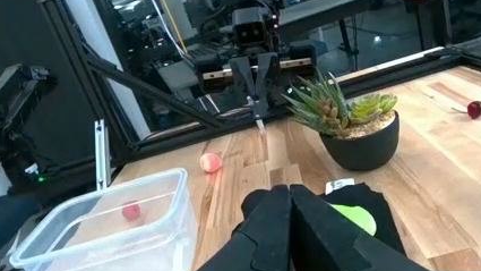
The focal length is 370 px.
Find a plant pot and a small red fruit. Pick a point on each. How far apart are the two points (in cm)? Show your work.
Plant pot: at (361, 153), depth: about 45.2 cm
Small red fruit: at (474, 108), depth: about 50.9 cm
Offset across the image: about 18.5 cm
Depth offset = 50.9 - 45.2 = 5.7 cm
Total distance = sqrt(offset across the image^2 + depth offset^2) = sqrt(18.5^2 + 5.7^2) = 19.4 cm
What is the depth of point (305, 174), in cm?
51.3
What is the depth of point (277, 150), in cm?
61.6
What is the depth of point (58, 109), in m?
2.459
